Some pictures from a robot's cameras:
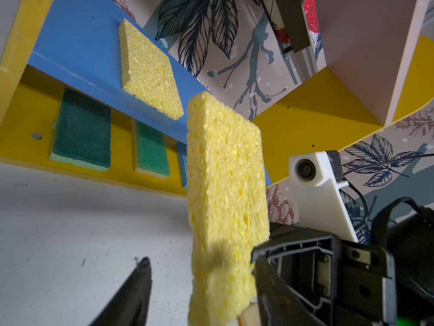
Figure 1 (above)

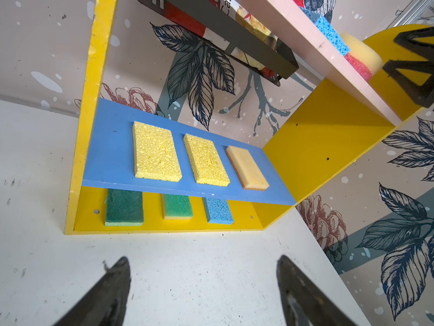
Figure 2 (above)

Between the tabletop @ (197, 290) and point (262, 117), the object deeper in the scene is point (262, 117).
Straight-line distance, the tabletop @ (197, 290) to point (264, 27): 532 mm.
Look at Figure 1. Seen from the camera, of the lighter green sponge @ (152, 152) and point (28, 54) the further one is the lighter green sponge @ (152, 152).
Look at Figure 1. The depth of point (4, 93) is 129 mm.
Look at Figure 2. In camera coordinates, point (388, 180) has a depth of 648 mm.
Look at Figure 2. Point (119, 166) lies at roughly 271 mm from the camera.
